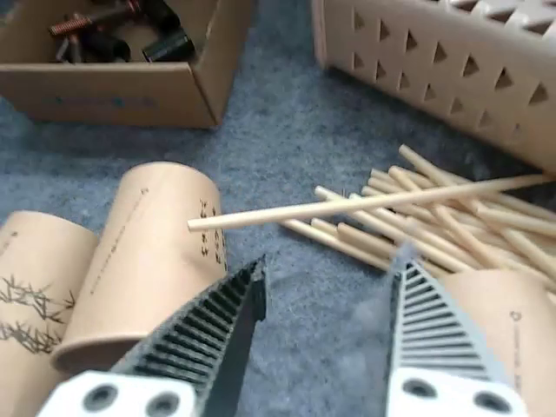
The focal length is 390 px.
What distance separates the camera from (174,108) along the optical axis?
24.9 cm

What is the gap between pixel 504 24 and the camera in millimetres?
165

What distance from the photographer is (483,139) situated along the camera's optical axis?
0.733 ft

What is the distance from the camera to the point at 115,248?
16.1 cm

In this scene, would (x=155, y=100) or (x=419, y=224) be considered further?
(x=155, y=100)

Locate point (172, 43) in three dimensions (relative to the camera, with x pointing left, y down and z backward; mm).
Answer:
(75, -118, -283)

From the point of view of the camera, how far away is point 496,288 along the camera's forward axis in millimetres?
141

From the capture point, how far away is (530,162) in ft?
0.70

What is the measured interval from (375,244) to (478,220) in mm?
54

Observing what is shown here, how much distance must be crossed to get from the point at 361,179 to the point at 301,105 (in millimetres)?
70

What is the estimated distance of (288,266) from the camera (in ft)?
0.70

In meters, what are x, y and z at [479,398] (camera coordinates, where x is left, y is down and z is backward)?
(-0.037, 0.035, -0.072)

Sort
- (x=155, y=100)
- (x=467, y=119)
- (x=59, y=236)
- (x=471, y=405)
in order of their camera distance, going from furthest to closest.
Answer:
(x=155, y=100) → (x=467, y=119) → (x=59, y=236) → (x=471, y=405)

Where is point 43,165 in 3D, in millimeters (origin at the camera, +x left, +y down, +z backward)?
(163, -30, -275)

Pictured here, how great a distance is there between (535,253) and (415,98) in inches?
4.16

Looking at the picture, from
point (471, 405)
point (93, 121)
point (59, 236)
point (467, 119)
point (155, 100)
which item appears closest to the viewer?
point (471, 405)

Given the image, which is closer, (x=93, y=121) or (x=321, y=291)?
(x=321, y=291)

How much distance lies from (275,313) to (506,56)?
0.523ft

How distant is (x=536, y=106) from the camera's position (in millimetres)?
190

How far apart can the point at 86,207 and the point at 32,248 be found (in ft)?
0.26

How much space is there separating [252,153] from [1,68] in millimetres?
166

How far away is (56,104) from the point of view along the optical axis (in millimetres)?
270
